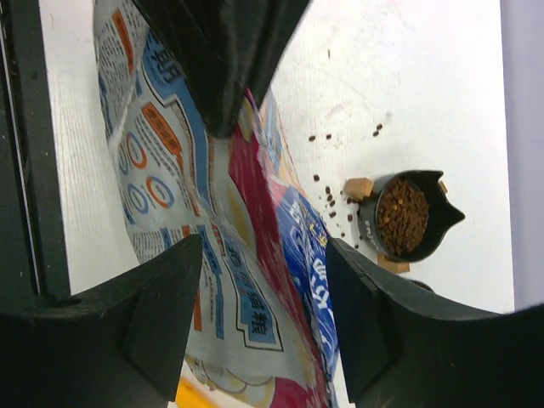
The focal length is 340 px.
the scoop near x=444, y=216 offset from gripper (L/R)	right: 10 in
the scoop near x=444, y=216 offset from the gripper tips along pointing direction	8 in
